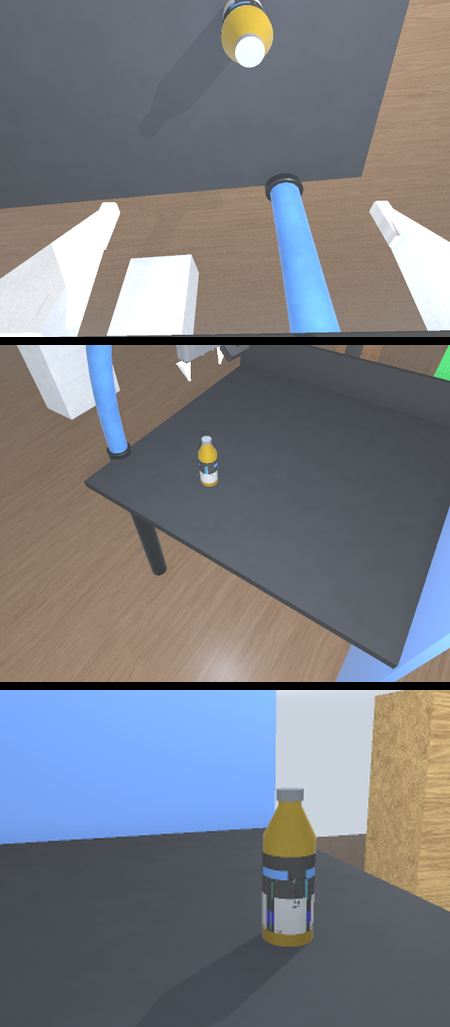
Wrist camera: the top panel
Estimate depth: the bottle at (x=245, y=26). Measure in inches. approx. 10.8in
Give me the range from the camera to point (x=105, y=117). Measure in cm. approx. 51.6cm
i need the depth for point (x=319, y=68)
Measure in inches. approx. 17.6in
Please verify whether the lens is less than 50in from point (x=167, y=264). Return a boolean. false
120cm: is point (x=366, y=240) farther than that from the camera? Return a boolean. true
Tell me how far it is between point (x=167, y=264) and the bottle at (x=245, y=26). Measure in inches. approx. 95.2in
